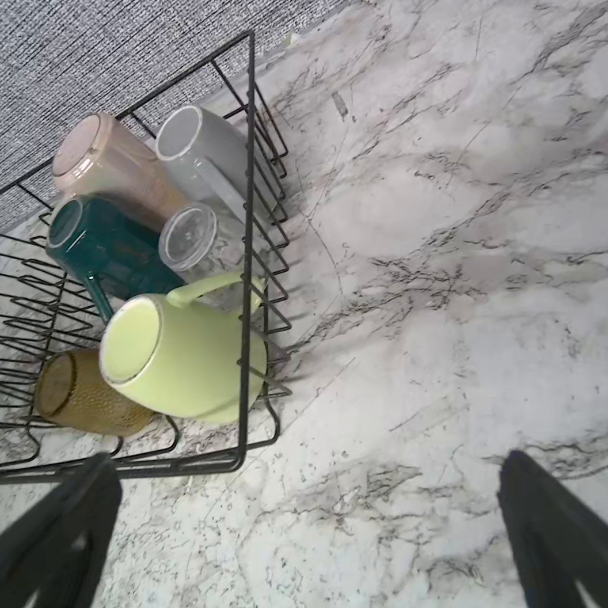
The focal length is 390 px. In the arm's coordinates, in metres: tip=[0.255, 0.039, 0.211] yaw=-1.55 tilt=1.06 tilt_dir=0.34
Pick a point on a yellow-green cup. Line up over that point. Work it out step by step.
Yellow-green cup: at (182, 361)
Spot straight below the gripper: (452, 481)
Offset right in the picture ≈ -0.140 m
Offset up in the picture ≈ 0.066 m
Picture right, in the arm's axes = (cos(yaw), sin(yaw)) = (cos(-1.55), sin(-1.55)) = (0.021, -1.000)
Picture up, in the arm's axes = (-sin(yaw), cos(yaw)) = (1.000, 0.021)
Move = offset right × picture right + offset up × picture up = -0.140 × (0.021, -1.000) + 0.066 × (1.000, 0.021) = (0.063, 0.141) m
New position = tip + move = (0.255, 0.039) + (0.063, 0.141) = (0.318, 0.180) m
Distance to move = √(0.063² + 0.141²) = 0.154 m
Lined up already (within 0.02 m)? 0.154 ≥ 0.02, so no
